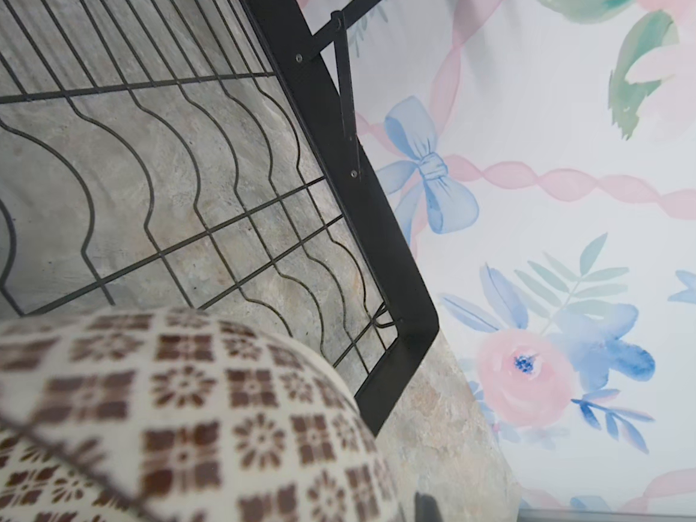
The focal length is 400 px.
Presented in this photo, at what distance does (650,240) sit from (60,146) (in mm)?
460

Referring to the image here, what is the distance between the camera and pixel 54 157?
0.787 feet

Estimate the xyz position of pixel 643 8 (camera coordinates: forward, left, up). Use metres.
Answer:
(0.303, -0.233, 0.185)

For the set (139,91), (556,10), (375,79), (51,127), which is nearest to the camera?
(51,127)

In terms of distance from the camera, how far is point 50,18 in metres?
0.262

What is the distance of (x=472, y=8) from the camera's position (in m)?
0.364

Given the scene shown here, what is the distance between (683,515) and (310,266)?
0.548 m

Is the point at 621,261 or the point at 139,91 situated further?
the point at 621,261

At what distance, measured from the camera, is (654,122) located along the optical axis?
324mm

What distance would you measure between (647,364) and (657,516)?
8.73 inches

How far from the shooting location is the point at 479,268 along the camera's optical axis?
17.96 inches

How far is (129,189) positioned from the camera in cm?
25.8

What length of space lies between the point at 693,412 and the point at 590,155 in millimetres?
296

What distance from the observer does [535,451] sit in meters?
0.517

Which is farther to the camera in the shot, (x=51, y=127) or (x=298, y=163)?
(x=298, y=163)

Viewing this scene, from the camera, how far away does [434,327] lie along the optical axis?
0.370 metres

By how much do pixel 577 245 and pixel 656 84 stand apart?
0.146 metres

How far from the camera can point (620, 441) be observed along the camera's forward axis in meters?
0.449

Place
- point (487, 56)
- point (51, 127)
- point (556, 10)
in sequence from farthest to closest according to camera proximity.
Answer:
point (487, 56)
point (556, 10)
point (51, 127)

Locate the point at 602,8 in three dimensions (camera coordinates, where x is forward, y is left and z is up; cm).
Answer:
(31.6, -20.6, 19.1)

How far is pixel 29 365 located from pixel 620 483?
63.2cm

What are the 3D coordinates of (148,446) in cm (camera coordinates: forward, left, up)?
(4.8, 2.3, -2.0)
